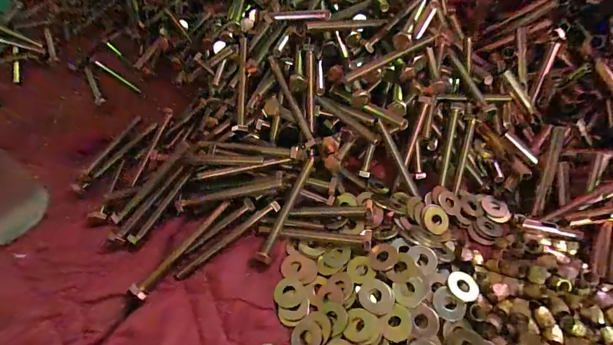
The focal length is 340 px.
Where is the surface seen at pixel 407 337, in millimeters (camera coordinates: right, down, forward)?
(74, 121, 246)

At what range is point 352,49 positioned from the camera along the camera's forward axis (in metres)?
0.340

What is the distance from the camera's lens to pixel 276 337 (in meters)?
0.259

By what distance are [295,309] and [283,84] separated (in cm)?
21.3

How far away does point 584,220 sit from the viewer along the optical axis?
27.7cm

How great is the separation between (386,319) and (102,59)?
56.0 cm

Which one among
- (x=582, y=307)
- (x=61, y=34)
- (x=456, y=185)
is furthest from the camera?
(x=61, y=34)

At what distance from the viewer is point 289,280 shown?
0.284 meters

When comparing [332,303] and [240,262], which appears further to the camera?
[240,262]

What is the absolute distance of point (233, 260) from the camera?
29.8 centimetres

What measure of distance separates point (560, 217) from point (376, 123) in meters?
0.180

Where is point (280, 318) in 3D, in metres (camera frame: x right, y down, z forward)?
(-0.021, 0.115, 0.267)

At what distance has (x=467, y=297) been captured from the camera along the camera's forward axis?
0.254 meters

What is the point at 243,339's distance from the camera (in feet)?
0.853

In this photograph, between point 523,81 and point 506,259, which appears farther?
point 523,81

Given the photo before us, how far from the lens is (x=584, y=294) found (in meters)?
0.246

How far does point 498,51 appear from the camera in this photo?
0.368 meters

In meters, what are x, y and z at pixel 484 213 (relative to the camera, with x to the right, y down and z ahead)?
(0.169, 0.039, 0.318)

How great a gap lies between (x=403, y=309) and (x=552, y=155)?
20.2cm

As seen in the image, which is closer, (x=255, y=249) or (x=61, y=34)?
(x=255, y=249)

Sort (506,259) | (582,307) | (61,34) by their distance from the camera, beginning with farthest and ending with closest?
1. (61,34)
2. (506,259)
3. (582,307)

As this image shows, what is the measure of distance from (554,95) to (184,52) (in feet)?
1.434

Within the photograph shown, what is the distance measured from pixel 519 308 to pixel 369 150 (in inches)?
7.22
